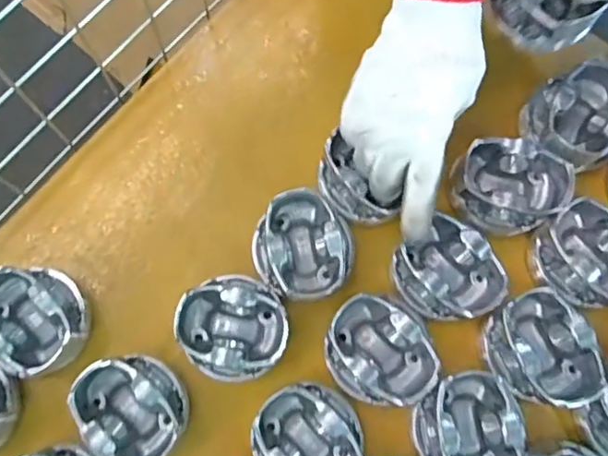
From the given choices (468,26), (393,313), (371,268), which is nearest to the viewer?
(468,26)

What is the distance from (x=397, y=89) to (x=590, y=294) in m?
0.218

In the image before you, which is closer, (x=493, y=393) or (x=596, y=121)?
(x=493, y=393)

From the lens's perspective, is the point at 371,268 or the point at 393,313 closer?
the point at 393,313

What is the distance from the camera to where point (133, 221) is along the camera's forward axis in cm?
51.0

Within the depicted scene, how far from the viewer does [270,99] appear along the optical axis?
54.0 centimetres

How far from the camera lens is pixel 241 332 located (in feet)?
1.486

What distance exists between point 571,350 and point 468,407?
3.38 inches

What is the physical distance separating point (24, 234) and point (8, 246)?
0.59 inches

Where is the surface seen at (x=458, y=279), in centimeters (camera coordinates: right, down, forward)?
(12.0, 4.0, 47.1)

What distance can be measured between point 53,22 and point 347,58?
0.507 metres

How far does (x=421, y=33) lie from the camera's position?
39.4cm

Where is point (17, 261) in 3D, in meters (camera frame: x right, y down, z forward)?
(-0.237, 0.028, 0.471)

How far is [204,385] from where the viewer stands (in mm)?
472

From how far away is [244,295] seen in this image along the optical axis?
0.429m

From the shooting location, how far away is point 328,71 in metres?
0.544

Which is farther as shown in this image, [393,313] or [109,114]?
[109,114]

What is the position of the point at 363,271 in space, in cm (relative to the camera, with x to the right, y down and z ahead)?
(4.7, 3.5, 47.9)

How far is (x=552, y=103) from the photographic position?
47.9 centimetres

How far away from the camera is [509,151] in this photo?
0.461 meters

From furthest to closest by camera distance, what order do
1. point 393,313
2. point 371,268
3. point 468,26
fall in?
1. point 371,268
2. point 393,313
3. point 468,26

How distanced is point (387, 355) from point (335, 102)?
236 mm

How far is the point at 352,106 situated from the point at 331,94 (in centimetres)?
14.2
